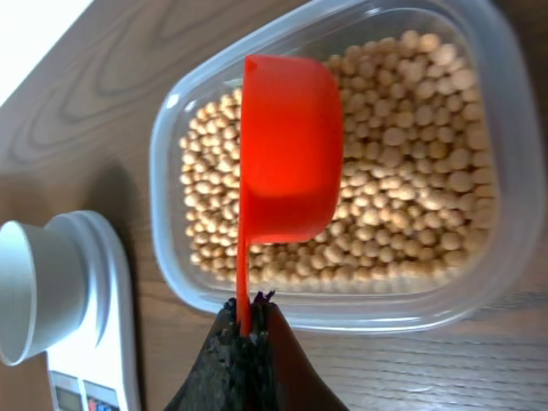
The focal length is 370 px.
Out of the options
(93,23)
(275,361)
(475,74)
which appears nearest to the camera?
(275,361)

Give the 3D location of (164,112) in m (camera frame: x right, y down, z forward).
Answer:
(-0.057, -0.048, 0.188)

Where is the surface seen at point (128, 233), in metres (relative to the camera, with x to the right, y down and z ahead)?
(-0.137, 0.026, 0.336)

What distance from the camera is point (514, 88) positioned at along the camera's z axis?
10.4 centimetres

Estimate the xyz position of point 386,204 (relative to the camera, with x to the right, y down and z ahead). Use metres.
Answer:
(0.046, 0.000, 0.158)

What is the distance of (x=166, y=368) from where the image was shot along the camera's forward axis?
295 mm

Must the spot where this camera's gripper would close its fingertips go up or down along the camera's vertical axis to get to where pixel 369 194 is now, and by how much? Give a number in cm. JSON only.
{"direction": "up", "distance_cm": 3.9}

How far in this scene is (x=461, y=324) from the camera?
17.2 centimetres

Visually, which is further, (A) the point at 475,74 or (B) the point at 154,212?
(B) the point at 154,212

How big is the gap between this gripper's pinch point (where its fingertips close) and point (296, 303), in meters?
0.05

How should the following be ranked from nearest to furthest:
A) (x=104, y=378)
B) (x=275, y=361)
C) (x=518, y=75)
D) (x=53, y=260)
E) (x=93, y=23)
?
(x=275, y=361)
(x=518, y=75)
(x=53, y=260)
(x=104, y=378)
(x=93, y=23)

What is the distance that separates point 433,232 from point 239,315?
0.09 metres

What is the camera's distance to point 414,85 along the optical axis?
144 mm

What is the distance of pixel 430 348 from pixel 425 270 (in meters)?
0.06

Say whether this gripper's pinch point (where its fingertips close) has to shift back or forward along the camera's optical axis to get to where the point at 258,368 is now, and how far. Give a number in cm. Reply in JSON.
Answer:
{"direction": "back", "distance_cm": 2.6}

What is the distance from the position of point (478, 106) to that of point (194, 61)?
0.22m

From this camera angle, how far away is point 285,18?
0.480ft

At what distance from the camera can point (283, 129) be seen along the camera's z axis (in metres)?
0.10

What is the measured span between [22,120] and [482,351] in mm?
632

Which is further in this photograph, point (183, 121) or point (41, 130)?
point (41, 130)

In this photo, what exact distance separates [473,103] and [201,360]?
122 millimetres

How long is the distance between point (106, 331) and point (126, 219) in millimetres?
101

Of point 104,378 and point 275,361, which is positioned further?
point 104,378

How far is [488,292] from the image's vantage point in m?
0.10

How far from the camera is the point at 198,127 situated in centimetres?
19.2

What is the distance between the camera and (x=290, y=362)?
0.218 feet

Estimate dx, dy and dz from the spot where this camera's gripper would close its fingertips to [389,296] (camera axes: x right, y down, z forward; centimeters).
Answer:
(4.7, -0.4, 3.2)
